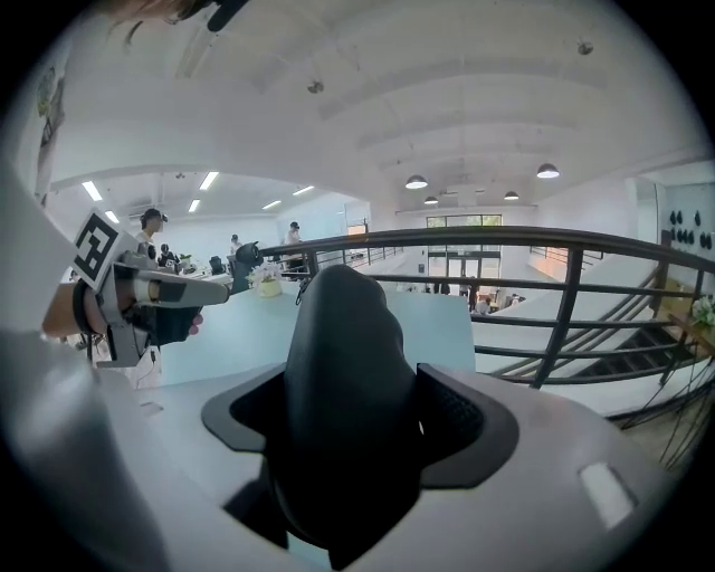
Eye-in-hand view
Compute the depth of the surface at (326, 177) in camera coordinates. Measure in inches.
~132.7 inches.
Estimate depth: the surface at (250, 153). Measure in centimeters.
~198.5 centimeters.
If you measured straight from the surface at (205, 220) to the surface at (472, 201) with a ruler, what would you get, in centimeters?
~946.6 centimeters.
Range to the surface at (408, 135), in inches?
~126.2 inches.
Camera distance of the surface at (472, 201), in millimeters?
~5019 millimeters.
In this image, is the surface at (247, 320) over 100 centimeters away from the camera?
No.
